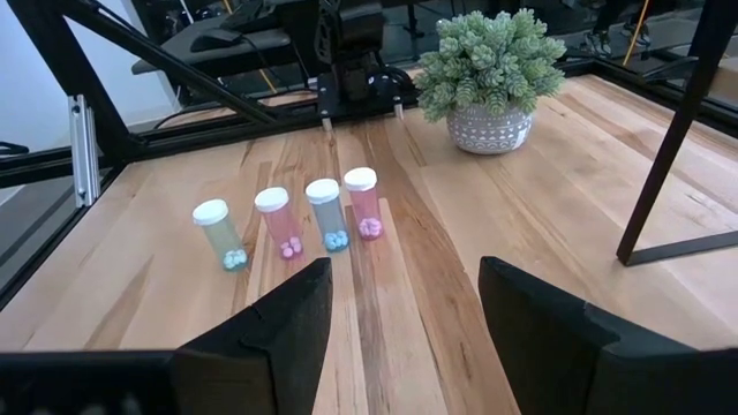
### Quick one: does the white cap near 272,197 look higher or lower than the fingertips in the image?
Higher

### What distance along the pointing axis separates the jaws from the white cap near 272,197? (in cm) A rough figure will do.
19 cm

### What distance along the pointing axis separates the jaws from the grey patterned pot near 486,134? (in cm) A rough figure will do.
30 cm

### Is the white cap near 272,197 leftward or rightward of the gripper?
Left

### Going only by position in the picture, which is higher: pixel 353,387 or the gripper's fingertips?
The gripper's fingertips

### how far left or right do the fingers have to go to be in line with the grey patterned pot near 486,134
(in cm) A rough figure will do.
Right: 10 cm

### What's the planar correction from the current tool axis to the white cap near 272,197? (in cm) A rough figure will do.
Left: 10 cm, down: 4 cm

